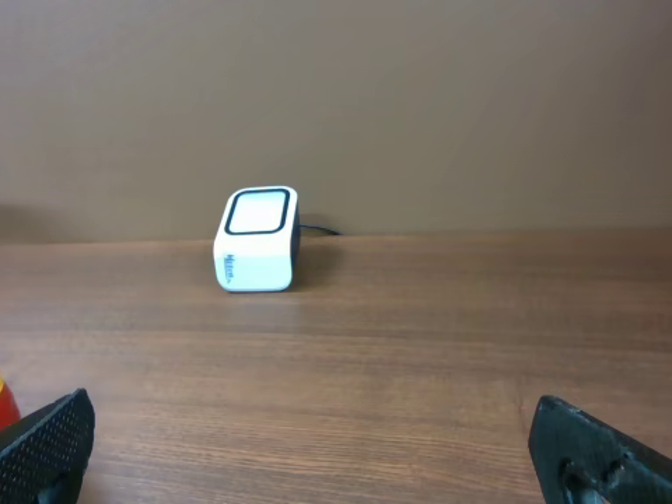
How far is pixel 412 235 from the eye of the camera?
0.624 meters

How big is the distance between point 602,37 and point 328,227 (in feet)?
1.269

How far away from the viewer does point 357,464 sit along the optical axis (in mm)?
303

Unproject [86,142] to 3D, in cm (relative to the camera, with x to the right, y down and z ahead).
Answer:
(-35.9, -15.8, 63.1)

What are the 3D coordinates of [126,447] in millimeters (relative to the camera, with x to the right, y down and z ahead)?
(-155, 145, 327)

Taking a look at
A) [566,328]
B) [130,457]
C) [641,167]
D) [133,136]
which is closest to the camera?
[130,457]

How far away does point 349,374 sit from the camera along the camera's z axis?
0.384m

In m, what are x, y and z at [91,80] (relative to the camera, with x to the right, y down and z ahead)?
(-0.329, -0.231, 0.589)

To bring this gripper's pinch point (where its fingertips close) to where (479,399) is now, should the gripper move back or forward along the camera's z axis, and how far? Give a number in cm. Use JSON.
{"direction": "forward", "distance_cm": 25.3}

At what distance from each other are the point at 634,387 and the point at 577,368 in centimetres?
3.9

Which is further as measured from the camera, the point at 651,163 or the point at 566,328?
the point at 651,163

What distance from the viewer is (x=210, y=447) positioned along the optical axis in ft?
1.061

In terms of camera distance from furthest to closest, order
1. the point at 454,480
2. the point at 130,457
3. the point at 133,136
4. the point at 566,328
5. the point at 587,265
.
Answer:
the point at 133,136
the point at 587,265
the point at 566,328
the point at 130,457
the point at 454,480

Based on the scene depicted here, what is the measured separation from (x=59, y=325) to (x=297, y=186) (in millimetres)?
336

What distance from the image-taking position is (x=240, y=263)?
505 mm

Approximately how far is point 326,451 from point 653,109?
1.700ft

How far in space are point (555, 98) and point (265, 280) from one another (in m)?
0.394

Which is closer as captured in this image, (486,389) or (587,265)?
(486,389)

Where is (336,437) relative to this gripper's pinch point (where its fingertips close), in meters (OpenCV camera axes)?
(0.005, 0.098, 0.230)

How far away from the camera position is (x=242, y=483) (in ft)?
0.965

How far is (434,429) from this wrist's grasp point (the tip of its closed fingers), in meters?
0.259

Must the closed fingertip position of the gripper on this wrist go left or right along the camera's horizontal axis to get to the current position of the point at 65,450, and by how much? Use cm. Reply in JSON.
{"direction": "left", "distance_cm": 4.5}

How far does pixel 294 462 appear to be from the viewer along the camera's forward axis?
307mm

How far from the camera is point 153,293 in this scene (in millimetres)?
538

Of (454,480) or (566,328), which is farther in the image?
(566,328)

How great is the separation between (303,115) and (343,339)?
11.85 inches

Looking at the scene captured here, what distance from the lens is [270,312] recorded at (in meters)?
0.480
